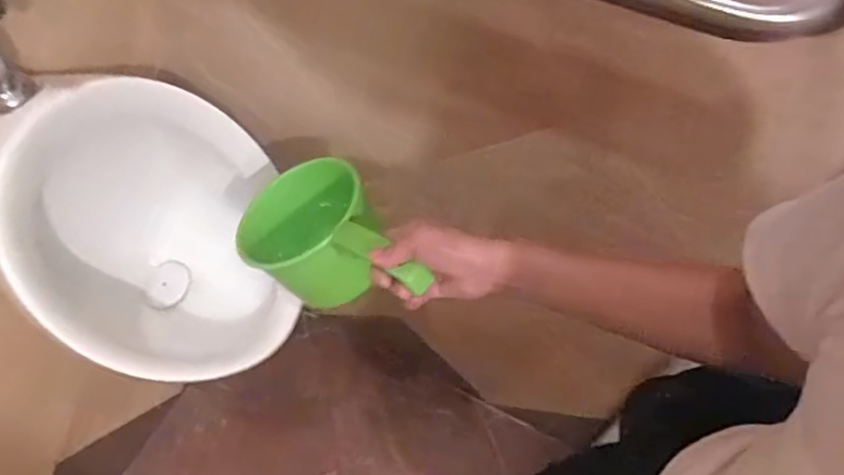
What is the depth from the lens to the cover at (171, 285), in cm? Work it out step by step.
Edges: (168, 260), (168, 309)
True size parallel to the image plane: about 7.5 cm
Size in the image = 309 - 260 = 49 px
Focal length: about 590 px
Distance = focal length * true size / size in the image = 590 * 7.5 / 49 = 90.3 cm
